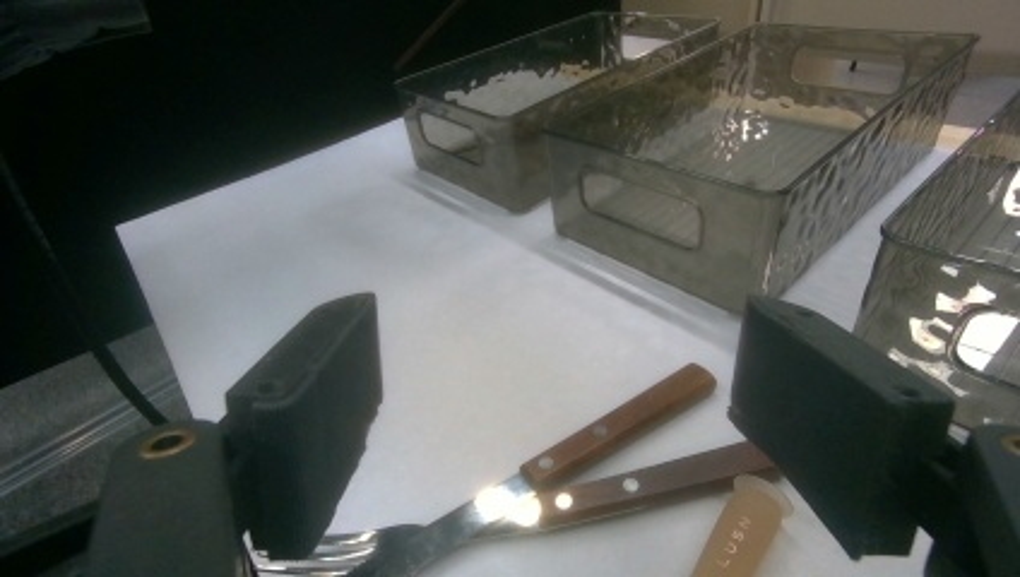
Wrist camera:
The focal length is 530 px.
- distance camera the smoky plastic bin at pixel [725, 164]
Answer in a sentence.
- The distance from the camera to the smoky plastic bin at pixel [725, 164] is 0.407 m.
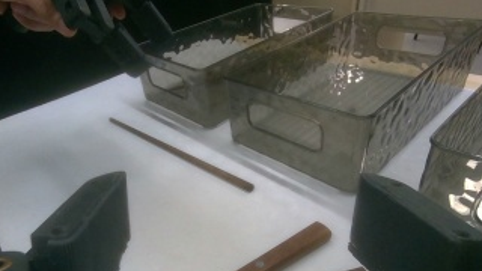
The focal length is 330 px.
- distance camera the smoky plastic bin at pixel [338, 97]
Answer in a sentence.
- The distance from the camera to the smoky plastic bin at pixel [338, 97] is 0.414 m.
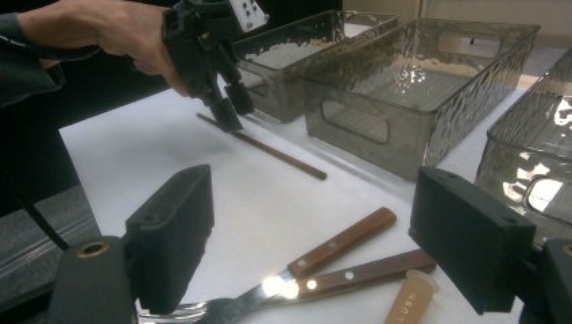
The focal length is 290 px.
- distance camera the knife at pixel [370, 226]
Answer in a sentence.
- The distance from the camera to the knife at pixel [370, 226] is 0.233 m.
